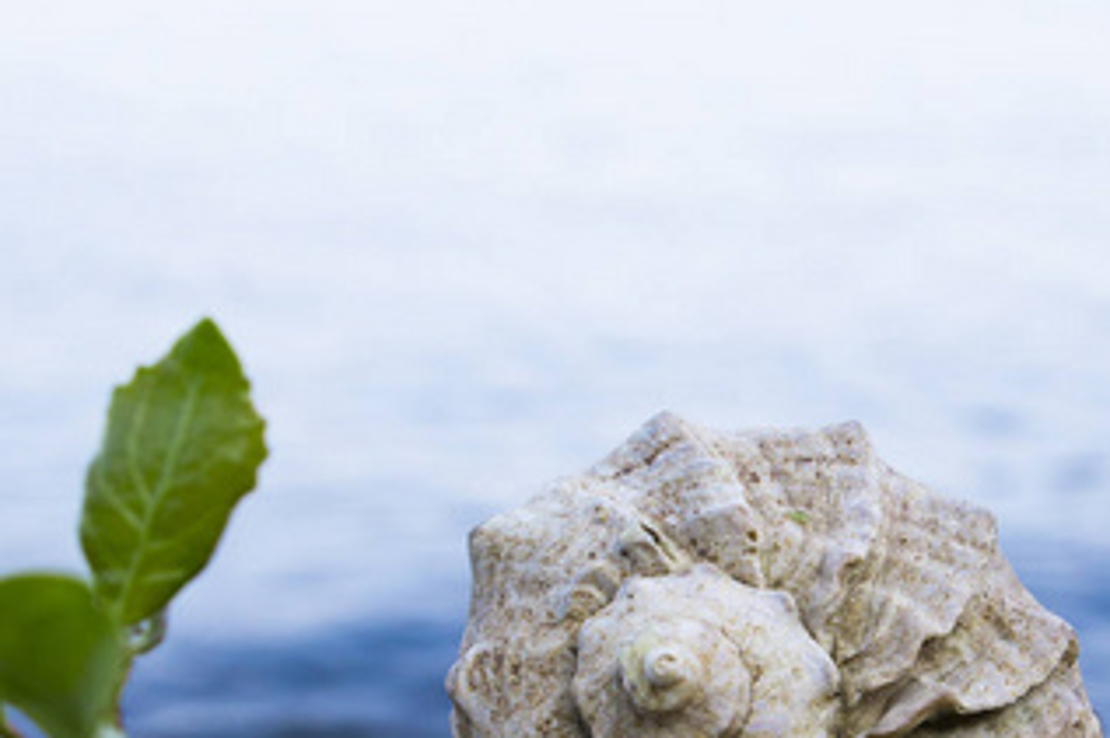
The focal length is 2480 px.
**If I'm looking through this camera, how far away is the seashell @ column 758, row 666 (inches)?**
15.9

